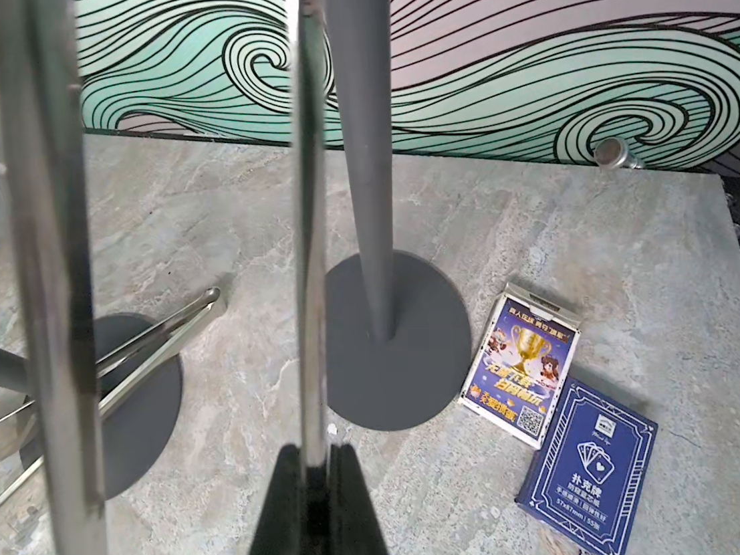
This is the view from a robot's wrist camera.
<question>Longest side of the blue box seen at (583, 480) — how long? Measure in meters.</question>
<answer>0.090</answer>
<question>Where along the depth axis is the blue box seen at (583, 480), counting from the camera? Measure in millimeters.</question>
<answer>301</answer>
